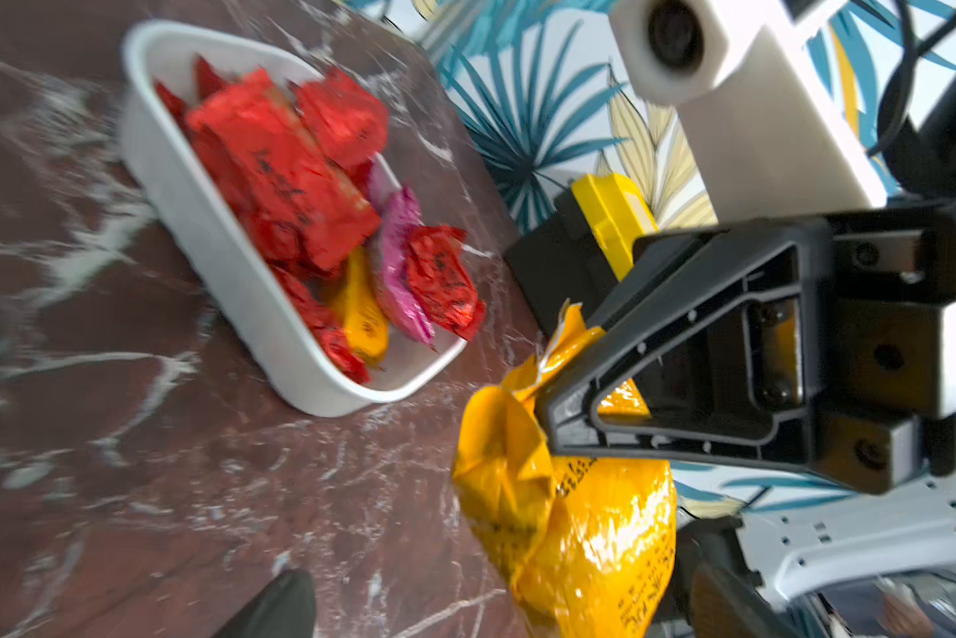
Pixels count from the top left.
gripper opening for the red sachet @ <439, 282>:
1.8 inches.
true distance the magenta bag @ <400, 217> to the red sachet @ <439, 282>:
2.1 inches.
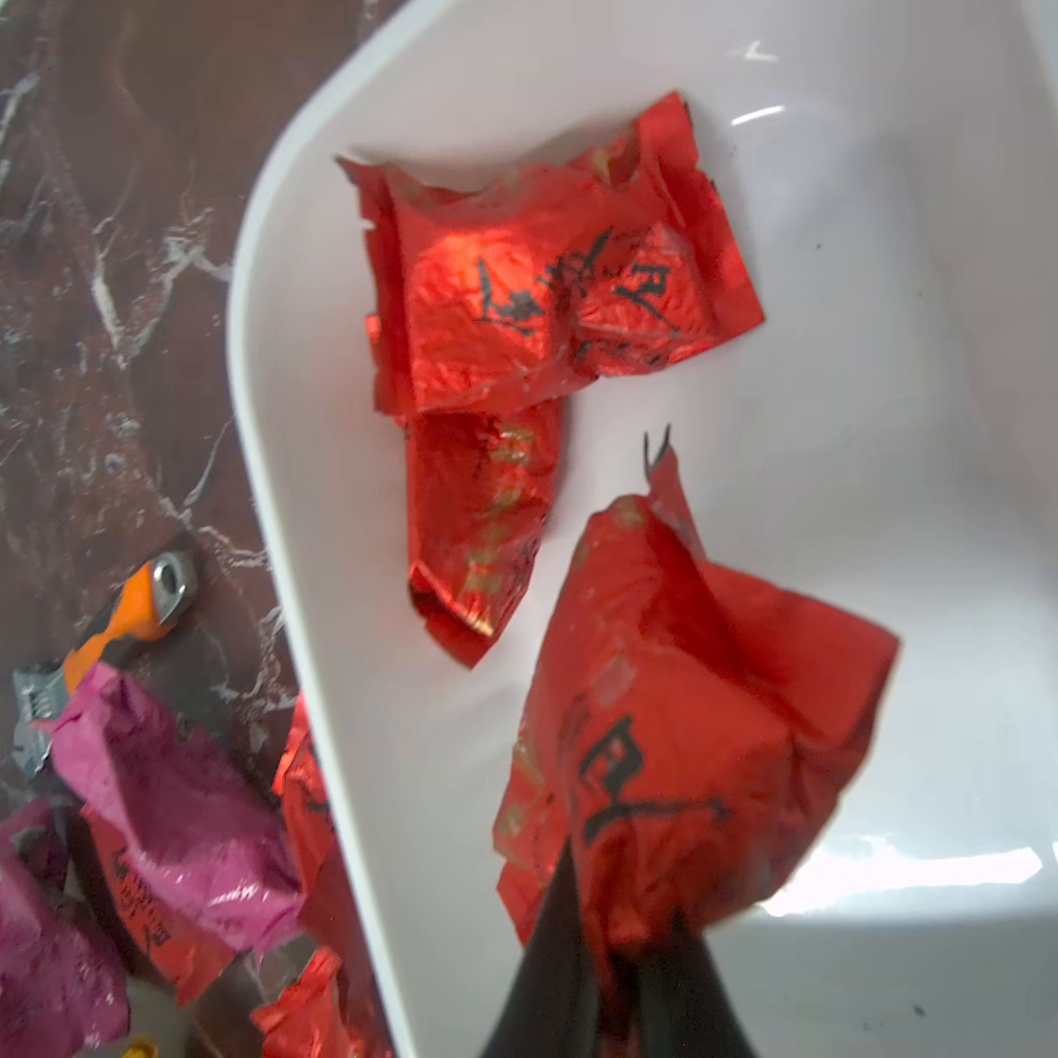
true distance the magenta bag @ <205, 839> to the red tea bag @ <576, 273>:
9.2 inches.
